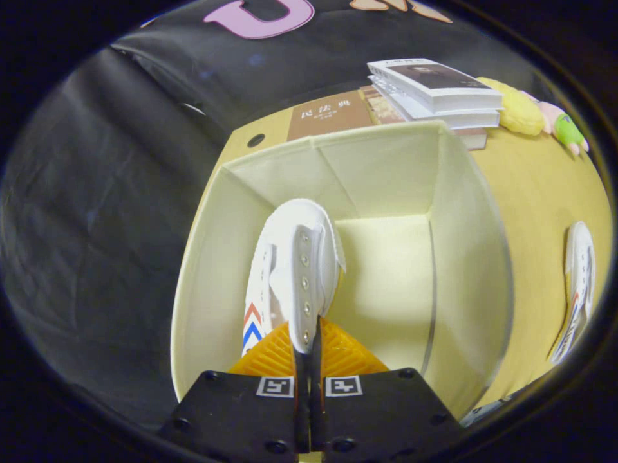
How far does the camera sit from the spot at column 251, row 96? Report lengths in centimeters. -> 59
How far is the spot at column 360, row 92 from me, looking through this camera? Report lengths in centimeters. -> 37
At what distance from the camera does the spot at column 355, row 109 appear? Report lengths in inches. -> 13
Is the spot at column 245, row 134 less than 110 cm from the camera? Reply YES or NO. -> YES.
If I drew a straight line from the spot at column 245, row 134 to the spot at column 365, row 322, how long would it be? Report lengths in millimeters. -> 615
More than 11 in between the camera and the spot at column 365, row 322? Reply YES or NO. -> NO.
